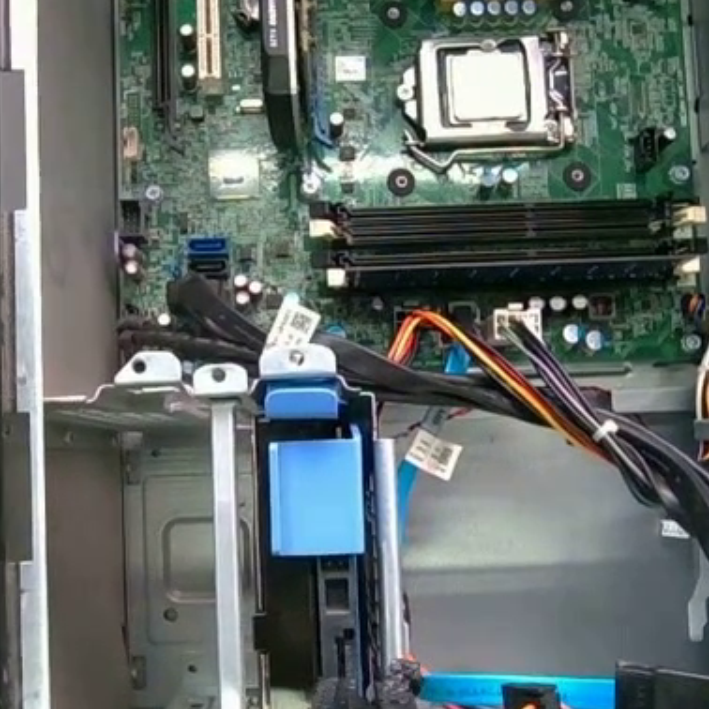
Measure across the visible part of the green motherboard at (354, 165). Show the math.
True size ≈ 24.6 cm
Edge pixels: (119, 165), (691, 165)
Size in the image = 691 - 119 = 572 px
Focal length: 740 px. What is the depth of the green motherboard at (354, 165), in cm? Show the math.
Depth = focal length × true size / size in the image = 740 × 24.6 / 572 = 31.8 cm
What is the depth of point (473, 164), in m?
0.32
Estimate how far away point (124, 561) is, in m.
0.32
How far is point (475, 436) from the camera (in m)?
0.33
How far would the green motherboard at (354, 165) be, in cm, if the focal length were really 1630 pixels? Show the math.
Depth = focal length × true size / size in the image = 1630 × 24.6 / 572 = 70.1 cm
